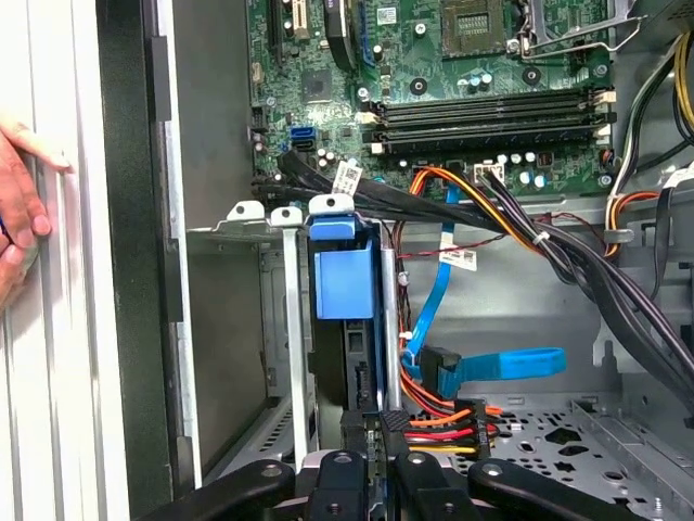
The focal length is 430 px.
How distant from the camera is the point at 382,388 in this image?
0.580 ft

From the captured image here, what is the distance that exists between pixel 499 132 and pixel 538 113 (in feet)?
0.091

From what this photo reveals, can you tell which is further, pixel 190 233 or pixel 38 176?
pixel 38 176

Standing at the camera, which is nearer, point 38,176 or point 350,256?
point 350,256

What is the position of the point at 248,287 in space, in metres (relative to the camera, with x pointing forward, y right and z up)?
(0.296, -0.066, -0.015)

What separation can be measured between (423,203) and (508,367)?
0.096 metres

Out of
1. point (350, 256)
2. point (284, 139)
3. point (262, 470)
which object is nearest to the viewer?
point (262, 470)

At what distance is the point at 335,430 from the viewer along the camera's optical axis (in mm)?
172

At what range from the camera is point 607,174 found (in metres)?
0.280

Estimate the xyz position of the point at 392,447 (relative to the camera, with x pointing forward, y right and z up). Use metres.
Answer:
(0.126, 0.014, -0.053)

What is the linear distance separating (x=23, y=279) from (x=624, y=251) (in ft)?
1.437

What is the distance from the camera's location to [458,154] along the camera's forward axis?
0.944 feet

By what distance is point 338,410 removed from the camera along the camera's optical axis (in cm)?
17.2

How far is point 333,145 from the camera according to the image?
0.304 m

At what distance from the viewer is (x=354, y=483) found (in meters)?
0.100

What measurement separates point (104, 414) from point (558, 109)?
0.415m

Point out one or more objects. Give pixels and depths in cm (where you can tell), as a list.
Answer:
- coloured wires [432, 439]
- disk [345, 280]: 16.5 cm

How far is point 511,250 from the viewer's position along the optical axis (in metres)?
0.309
